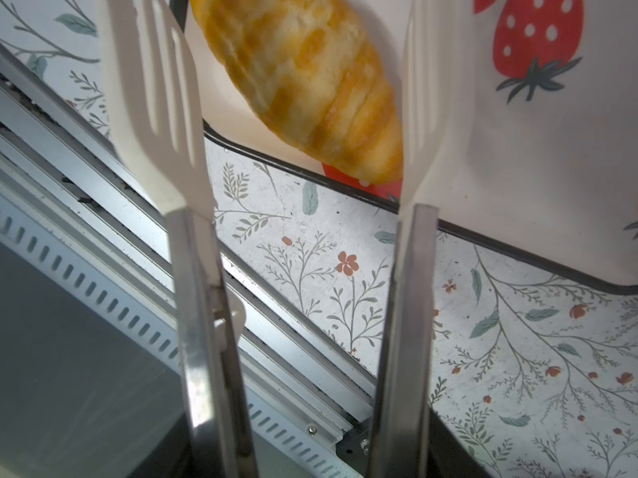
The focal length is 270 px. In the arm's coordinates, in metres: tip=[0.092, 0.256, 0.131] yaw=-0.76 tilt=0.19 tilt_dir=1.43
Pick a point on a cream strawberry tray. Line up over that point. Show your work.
Cream strawberry tray: at (569, 188)
Going straight down, the gripper lands at: (324, 252)
Gap right in the picture ≈ 0.159 m
Gap up in the picture ≈ 0.049 m
Picture right, in the arm's axes = (cos(yaw), sin(yaw)) = (cos(-0.76), sin(-0.76)) = (0.725, -0.689)
Picture up, in the arm's axes = (-sin(yaw), cos(yaw)) = (0.689, 0.725)
Move = gap right × picture right + gap up × picture up = 0.159 × (0.725, -0.689) + 0.049 × (0.689, 0.725) = (0.149, -0.074) m
New position = tip + move = (0.092, 0.256) + (0.149, -0.074) = (0.241, 0.182) m
Distance to move = √(0.149² + (-0.074)²) = 0.166 m
Already lined up (within 0.02 m)? 0.166 ≥ 0.02, so no
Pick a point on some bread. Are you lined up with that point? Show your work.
Bread: at (295, 50)
Going straight down, the gripper lands at: (324, 252)
Gap right in the picture ≈ -0.011 m
Gap up in the picture ≈ 0.113 m
Picture right, in the arm's axes = (cos(yaw), sin(yaw)) = (cos(-0.76), sin(-0.76)) = (0.725, -0.689)
Picture up, in the arm's axes = (-sin(yaw), cos(yaw)) = (0.689, 0.725)
Move = gap right × picture right + gap up × picture up = -0.011 × (0.725, -0.689) + 0.113 × (0.689, 0.725) = (0.070, 0.090) m
New position = tip + move = (0.092, 0.256) + (0.070, 0.090) = (0.162, 0.346) m
Distance to move = √(0.070² + 0.090²) = 0.114 m
Lined up (within 0.02 m)? 0.114 ≥ 0.02, so no
